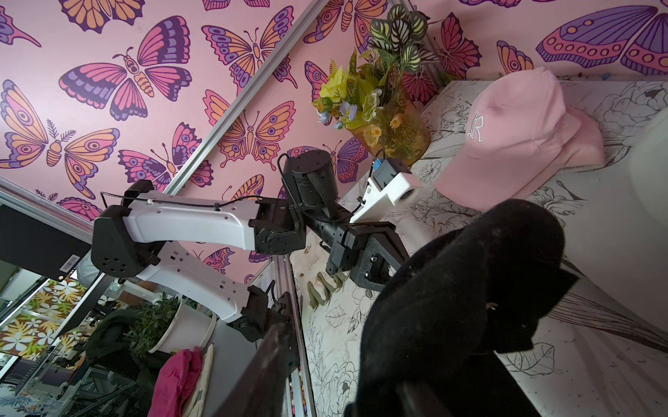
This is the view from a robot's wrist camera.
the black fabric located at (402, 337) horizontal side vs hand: right
